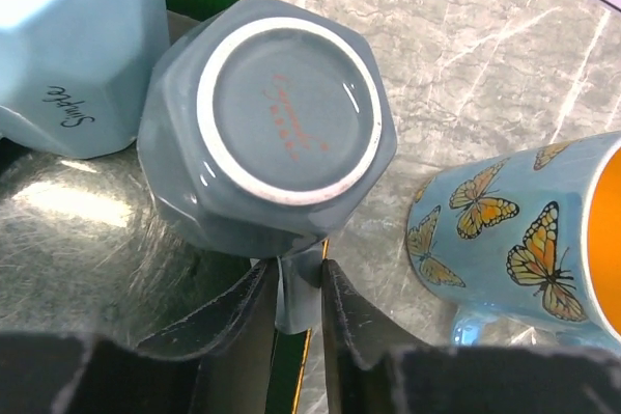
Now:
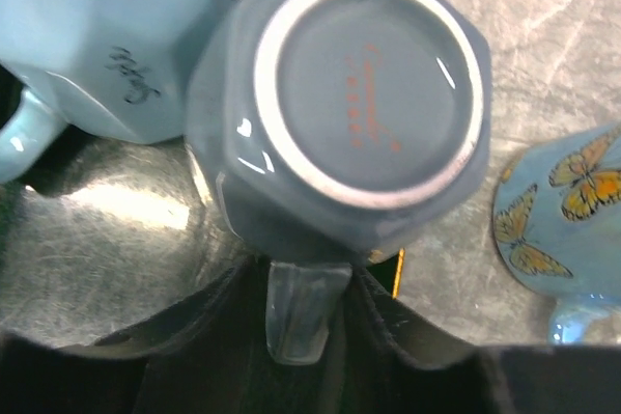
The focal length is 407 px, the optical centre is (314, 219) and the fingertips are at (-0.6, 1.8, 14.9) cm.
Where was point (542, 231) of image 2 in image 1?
[443, 247]
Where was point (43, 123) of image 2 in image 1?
out of view
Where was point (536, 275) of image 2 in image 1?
[440, 285]
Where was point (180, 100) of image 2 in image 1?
[116, 124]
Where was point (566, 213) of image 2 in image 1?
[460, 232]
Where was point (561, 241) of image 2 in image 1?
[457, 256]
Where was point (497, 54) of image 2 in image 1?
[413, 88]
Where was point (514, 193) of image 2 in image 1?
[424, 212]
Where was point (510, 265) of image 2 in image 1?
[420, 275]
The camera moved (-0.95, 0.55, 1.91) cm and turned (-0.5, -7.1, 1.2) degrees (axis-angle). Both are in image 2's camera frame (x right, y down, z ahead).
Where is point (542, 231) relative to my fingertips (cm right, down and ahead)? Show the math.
Same point in image 1: (443, 247)
Lens distortion: small
Corrected for the turn = (443, 247) rotated by (0.5, 7.1, -1.2) degrees = (502, 241)
Parallax in x = 502 - 542 = -40 px
Pixels from centre = 502 - 314 = 188 px
Depth = (focal length · move right - pixels from centre · move ahead) / parallax = (407 · (-0.95) - 188 · 1.91) / (-40) = (-386.65 - 359.08) / (-40) = -745.73 / (-40) = 18.6 cm
Right of the camera = (x - centre x) · depth / focal length = (542 - 314) · 18.6 / 407 = 10.4 cm
Down from the camera = (y - centre y) · depth / focal length = (231 - 219) · 18.6 / 407 = 0.5 cm
From the fingertips = (right, down, depth) - fingertips = (10.4, 0.5, 18.6) - (-0.6, 1.8, 14.9) = (11.0, -1.3, 3.7) cm
Between the fingers? no
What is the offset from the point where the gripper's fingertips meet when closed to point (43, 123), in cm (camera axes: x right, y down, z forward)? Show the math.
Same point in image 1: out of view, so can't triangulate
Depth by eye ≈ 14.8 cm
Right of the camera = (x - centre x) · depth / focal length = (43 - 314) · 14.8 / 407 = -9.9 cm
Down from the camera = (y - centre y) · depth / focal length = (123 - 219) · 14.8 / 407 = -3.5 cm
From the fingertips = (right, down, depth) - fingertips = (-9.9, -3.5, 14.8) - (-0.6, 1.8, 14.9) = (-9.3, -5.3, -0.1) cm
Between the fingers? no
